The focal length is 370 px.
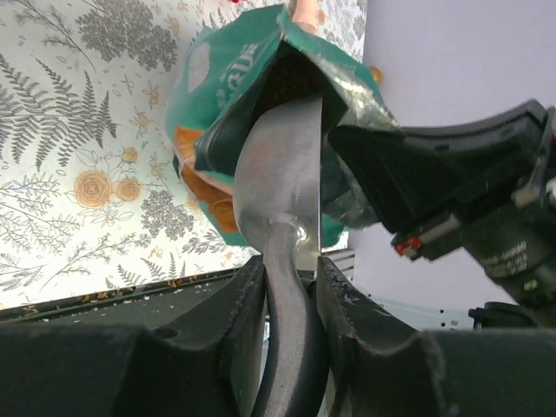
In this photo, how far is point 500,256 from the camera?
0.199 metres

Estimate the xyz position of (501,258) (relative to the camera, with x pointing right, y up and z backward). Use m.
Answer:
(0.124, -0.028, -0.199)

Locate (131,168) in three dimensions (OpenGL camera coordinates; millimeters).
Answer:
(-168, 46, -440)

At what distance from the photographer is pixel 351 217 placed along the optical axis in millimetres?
284

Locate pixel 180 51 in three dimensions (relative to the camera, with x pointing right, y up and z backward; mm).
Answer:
(-123, 198, -477)

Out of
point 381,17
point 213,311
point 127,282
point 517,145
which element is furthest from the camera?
point 381,17

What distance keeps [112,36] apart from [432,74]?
0.701 metres

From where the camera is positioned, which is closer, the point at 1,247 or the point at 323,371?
the point at 323,371

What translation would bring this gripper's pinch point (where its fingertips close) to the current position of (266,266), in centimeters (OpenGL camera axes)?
(-0.9, 0.1, 2.2)

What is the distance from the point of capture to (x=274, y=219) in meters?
0.151

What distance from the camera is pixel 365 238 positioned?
0.947m

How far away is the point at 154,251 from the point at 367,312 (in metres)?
0.427

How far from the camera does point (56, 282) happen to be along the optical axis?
0.383 metres

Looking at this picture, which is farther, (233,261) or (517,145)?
(233,261)

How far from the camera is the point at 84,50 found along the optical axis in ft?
1.269

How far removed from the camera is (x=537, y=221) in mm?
187

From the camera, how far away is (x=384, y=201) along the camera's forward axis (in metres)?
0.240

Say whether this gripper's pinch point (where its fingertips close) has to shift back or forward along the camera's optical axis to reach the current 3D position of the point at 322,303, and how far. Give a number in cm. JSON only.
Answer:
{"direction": "back", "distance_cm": 3.3}

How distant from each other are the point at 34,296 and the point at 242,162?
31.7 centimetres

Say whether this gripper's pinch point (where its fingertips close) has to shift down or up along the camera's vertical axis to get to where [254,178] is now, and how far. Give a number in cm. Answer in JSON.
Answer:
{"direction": "up", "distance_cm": 3.3}

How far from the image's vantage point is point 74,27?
1.237 feet

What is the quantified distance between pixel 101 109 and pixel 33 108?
6.5cm

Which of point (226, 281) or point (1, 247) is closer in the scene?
point (1, 247)

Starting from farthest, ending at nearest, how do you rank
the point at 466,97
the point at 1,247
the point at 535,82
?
1. the point at 466,97
2. the point at 535,82
3. the point at 1,247

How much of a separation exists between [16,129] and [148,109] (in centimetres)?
14.1

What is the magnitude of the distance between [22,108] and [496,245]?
1.303ft

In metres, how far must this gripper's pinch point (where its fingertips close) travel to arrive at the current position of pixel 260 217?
0.022
